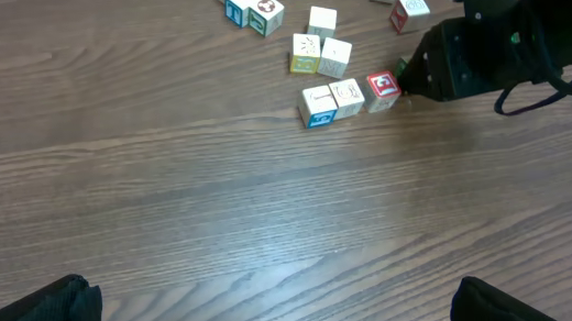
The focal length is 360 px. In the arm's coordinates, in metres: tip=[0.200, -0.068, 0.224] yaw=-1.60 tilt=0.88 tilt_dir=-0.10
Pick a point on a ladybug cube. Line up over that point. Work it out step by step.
Ladybug cube: at (266, 14)
Going straight down, the gripper lands at: (236, 318)
Gap right in the picture ≈ 0.021 m
Gap up in the picture ≈ 0.322 m
Picture right, in the arm's axes = (cos(yaw), sin(yaw)) = (cos(-1.60), sin(-1.60)) = (-0.029, -1.000)
Picture up, in the arm's axes = (-sin(yaw), cos(yaw)) = (1.000, -0.029)
Move = gap right × picture right + gap up × picture up = 0.021 × (-0.029, -1.000) + 0.322 × (1.000, -0.029) = (0.321, -0.030) m
New position = tip + move = (0.200, -0.068) + (0.321, -0.030) = (0.521, -0.098) m
Length of the move = √(0.321² + (-0.030)²) = 0.322 m
Lined up to begin with (within 0.02 m)? 0.322 ≥ 0.02, so no
